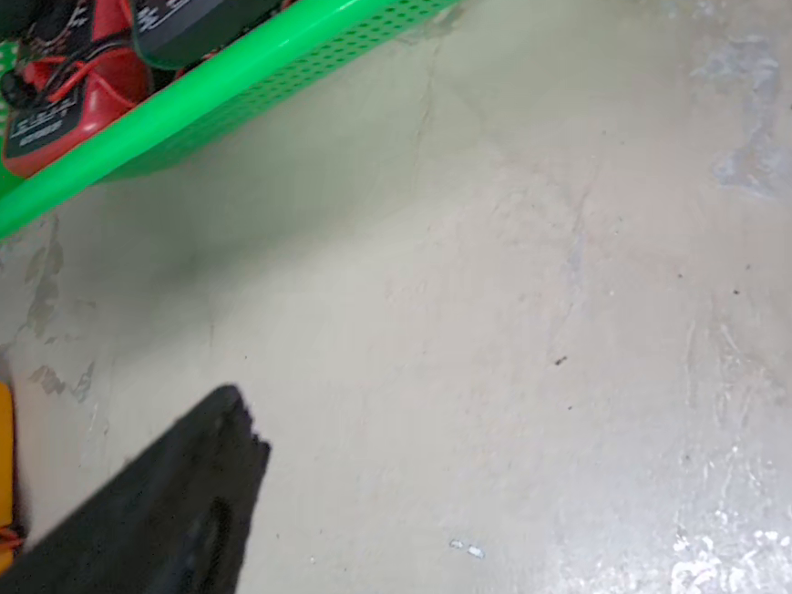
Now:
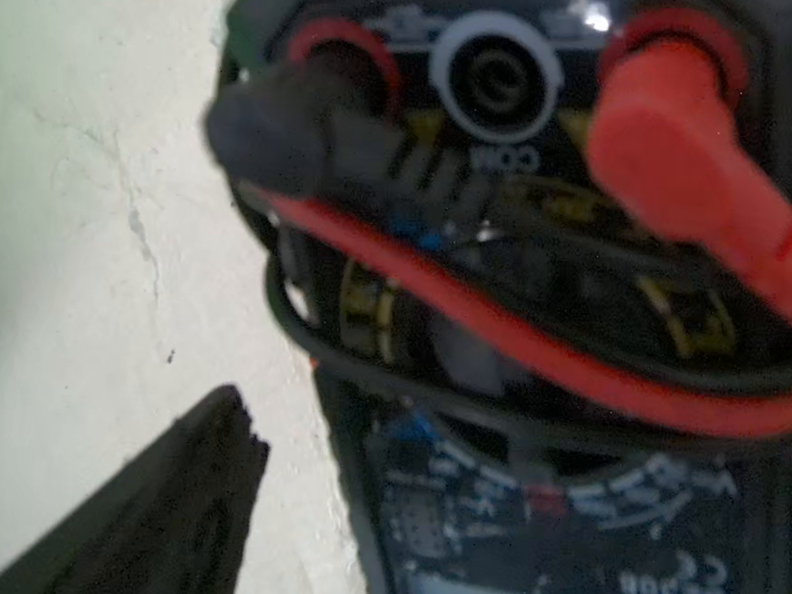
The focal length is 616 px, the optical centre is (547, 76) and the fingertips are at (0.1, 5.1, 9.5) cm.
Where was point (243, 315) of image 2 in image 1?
[655, 354]
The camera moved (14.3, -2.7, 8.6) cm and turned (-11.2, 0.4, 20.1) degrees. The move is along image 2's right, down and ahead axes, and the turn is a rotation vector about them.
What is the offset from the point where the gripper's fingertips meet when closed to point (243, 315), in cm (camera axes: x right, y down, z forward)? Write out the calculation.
Same point in image 1: (655, 354)
Lens distortion: small
With the camera's turn undone = (655, 354) rotated by (11.2, -0.4, -20.1) degrees = (708, 172)
Disparity in x = 708 - 243 = 465 px
Pixels from centre = 708 - 547 = 161 px
Depth = (focal length * move right - pixels from centre * move ahead) / disparity = (616 * 14.3 - 161 * 8.6) / 465 = (8808.8 - 1384.6) / 465 = 7424.2 / 465 = 16.0 cm
Right of the camera ~ -7.9 cm
Down from the camera ~ 5.8 cm
From the fingertips = (right, down, depth) - fingertips = (-7.9, 5.8, 16.0) - (0.1, 5.1, 9.5) = (-8.0, 0.7, 6.5) cm
Between the fingers? no
